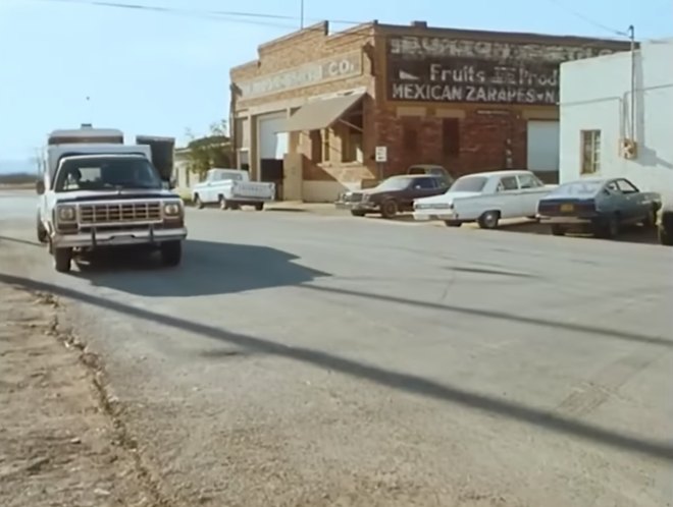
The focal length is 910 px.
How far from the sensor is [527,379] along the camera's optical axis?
24.2 ft

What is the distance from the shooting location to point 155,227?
1538 cm

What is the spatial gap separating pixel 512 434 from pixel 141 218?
10530mm

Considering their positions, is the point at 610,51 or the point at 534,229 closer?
the point at 534,229

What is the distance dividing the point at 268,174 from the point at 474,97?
48.0 feet

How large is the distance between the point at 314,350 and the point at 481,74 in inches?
1433

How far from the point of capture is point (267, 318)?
34.2 ft

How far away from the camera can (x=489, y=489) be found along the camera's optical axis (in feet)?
16.1

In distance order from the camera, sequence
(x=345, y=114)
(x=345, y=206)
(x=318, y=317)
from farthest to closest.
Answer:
1. (x=345, y=114)
2. (x=345, y=206)
3. (x=318, y=317)

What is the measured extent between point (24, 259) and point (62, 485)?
14381mm

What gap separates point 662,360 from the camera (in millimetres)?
8008

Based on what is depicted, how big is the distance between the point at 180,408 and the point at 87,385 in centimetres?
129

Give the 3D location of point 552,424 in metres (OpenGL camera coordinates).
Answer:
(1.45, -1.15, -6.12)

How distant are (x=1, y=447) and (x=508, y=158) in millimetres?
40558

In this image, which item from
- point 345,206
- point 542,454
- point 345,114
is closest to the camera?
point 542,454

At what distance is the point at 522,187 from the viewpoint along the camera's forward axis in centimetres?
2847

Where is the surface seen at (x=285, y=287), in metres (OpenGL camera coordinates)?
(-0.74, -0.49, -13.12)

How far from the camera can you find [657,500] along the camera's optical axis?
4754 mm

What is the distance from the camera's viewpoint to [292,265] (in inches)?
636

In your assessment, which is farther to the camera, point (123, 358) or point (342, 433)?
point (123, 358)

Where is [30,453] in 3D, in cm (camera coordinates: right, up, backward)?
(-191, -125, -565)

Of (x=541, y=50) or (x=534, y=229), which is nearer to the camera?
(x=534, y=229)

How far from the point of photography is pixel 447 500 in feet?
15.6
